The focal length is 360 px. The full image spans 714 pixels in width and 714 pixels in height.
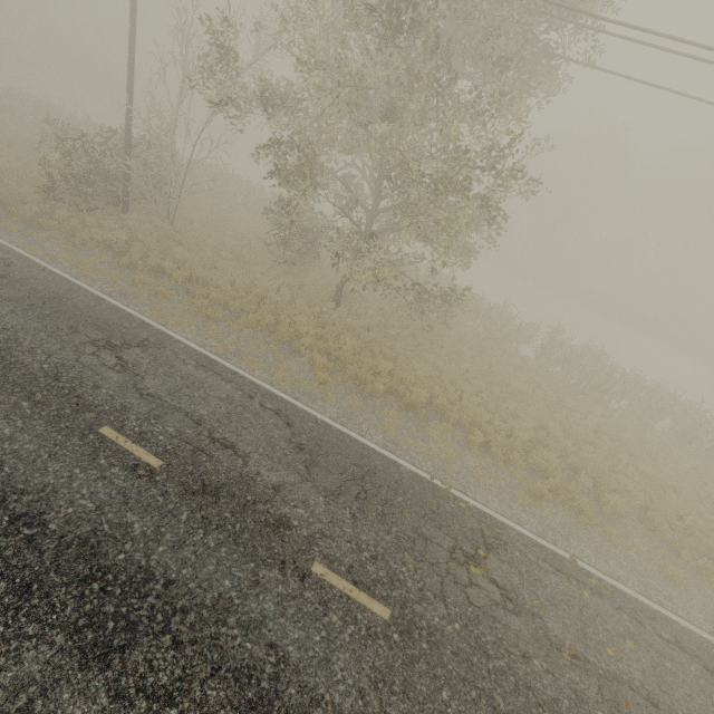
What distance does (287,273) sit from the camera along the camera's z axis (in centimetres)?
1822

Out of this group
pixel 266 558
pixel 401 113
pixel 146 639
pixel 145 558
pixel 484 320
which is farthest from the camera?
pixel 484 320

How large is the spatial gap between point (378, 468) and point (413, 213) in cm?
780

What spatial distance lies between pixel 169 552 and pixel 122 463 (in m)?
2.05

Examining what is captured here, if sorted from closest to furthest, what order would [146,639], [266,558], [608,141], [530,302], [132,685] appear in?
[132,685] < [146,639] < [266,558] < [530,302] < [608,141]

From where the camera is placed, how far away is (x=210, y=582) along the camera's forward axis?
557 centimetres

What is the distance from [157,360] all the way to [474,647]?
9.31 metres

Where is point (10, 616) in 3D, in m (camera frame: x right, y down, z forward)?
(-4.47, 3.35, 4.61)

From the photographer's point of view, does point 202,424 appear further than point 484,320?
No

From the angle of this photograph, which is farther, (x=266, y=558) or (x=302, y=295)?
(x=302, y=295)

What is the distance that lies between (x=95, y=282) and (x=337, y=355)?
330 inches

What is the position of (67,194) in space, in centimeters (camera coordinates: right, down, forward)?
(-1301, -730, 1605)

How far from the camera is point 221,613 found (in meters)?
5.30

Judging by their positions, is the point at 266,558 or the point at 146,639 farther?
the point at 266,558

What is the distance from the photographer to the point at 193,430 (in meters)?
7.88

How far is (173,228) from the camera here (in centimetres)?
1688

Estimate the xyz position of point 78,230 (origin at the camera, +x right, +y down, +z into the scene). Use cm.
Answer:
(-1090, -496, 1398)

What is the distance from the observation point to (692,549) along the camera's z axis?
9719 millimetres

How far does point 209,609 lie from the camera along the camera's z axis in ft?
17.4

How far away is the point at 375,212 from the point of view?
14.3 meters

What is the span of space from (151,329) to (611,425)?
17093 mm

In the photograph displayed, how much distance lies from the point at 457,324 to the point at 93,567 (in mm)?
17503
